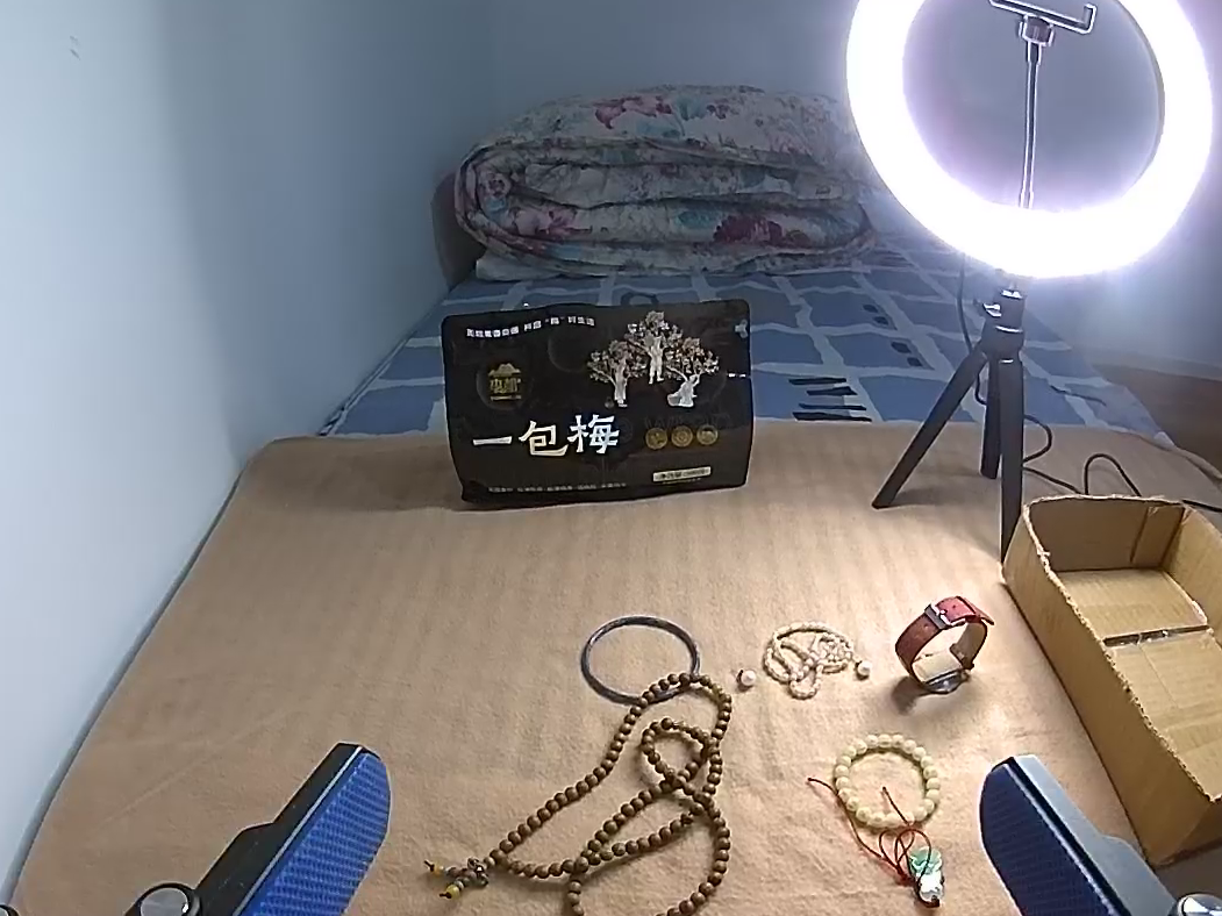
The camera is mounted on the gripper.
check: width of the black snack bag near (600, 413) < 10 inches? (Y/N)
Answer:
Y
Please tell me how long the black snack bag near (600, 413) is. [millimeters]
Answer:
close to 237 millimeters
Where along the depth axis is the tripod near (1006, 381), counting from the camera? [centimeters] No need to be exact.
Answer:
The depth is 47 centimeters.
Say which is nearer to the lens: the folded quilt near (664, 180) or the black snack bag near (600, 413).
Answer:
The black snack bag.
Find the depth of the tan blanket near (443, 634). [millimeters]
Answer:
Maybe 446 millimeters.
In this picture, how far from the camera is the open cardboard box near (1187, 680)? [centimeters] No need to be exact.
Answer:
Maybe 39 centimeters.
